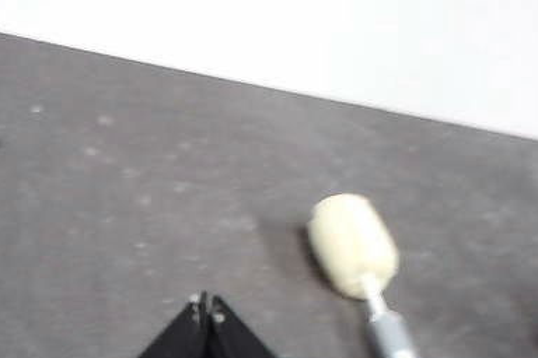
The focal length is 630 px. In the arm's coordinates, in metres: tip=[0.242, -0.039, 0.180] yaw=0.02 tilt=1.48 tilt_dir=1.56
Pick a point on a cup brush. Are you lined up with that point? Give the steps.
Cup brush: pixel (370, 288)
Spot straight below the gripper: below the image
Error right in the image ≈ 0.159 m
Error up in the image ≈ 0.264 m
Image right, in the arm's axes = (cos(yaw), sin(yaw)) = (cos(0.02), sin(0.02)) = (1.000, 0.020)
Image up, in the arm's axes = (-sin(yaw), cos(yaw)) = (-0.020, 1.000)
Move = error right × image right + error up × image up = 0.159 × (1.000, 0.020) + 0.264 × (-0.020, 1.000) = (0.154, 0.267) m
Target = tip + move = (0.242, -0.039) + (0.154, 0.267) = (0.396, 0.228) m
Distance to move = √(0.154² + 0.267²) = 0.308 m
Lined up (within 0.02 m)? 0.308 ≥ 0.02, so no
